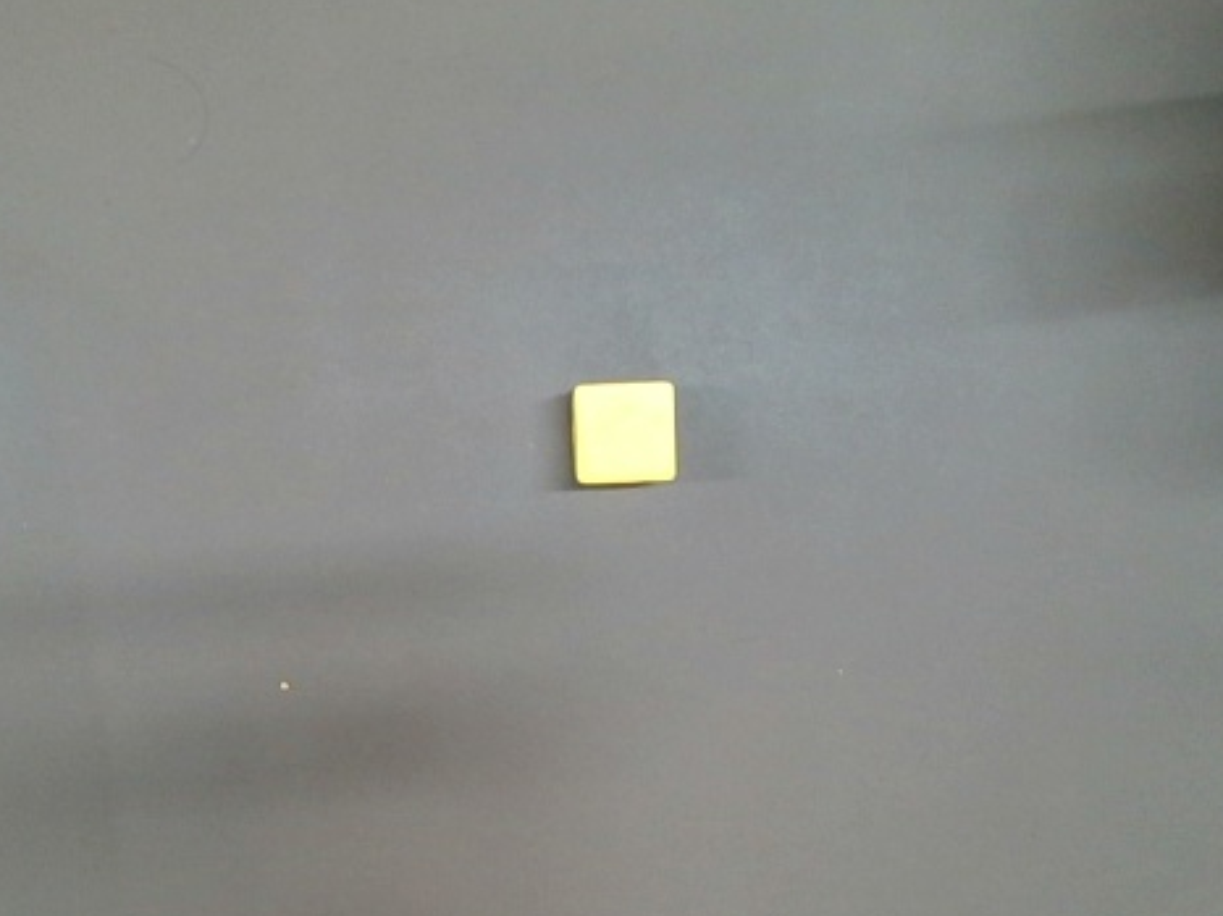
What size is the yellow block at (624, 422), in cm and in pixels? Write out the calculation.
True size ≈ 5.0 cm
Edges: (624, 381), (624, 484)
Apparent size = 484 - 381 = 103 px
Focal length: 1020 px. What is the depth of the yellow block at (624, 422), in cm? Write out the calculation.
Depth = focal length · true size / apparent size = 1020 · 5.0 / 103 = 49.5 cm
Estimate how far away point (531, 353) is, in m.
0.548
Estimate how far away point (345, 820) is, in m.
0.589
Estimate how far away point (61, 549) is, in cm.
57.4
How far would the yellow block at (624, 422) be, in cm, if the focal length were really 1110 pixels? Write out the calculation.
Depth = focal length · true size / apparent size = 1110 · 5.0 / 103 = 53.9 cm
